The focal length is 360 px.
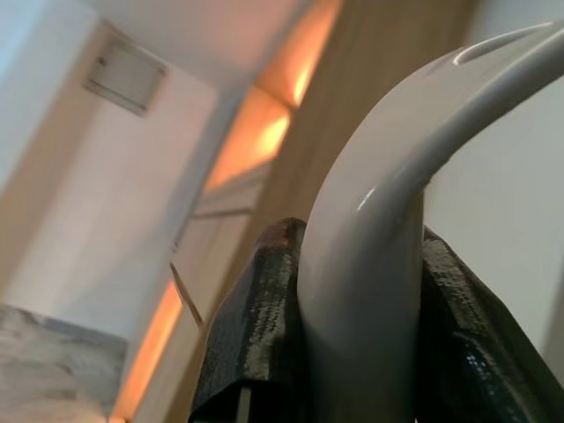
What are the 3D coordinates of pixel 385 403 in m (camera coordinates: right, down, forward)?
(0.018, 0.033, 0.060)

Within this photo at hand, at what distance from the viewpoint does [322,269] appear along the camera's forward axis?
0.058 m

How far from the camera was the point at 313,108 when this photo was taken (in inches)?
35.40

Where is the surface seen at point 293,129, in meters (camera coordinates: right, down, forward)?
(0.031, -0.193, 0.884)

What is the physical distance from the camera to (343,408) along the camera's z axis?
0.060 meters

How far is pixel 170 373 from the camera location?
35.93 inches

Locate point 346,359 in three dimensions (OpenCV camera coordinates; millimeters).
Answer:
(11, 25, 59)

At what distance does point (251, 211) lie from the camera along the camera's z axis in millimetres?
889

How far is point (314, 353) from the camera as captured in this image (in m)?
0.060

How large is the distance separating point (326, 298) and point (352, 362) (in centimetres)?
1.2

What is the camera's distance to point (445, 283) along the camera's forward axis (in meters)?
0.060

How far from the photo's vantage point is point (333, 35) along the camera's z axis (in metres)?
0.927

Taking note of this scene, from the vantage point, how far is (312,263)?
60mm
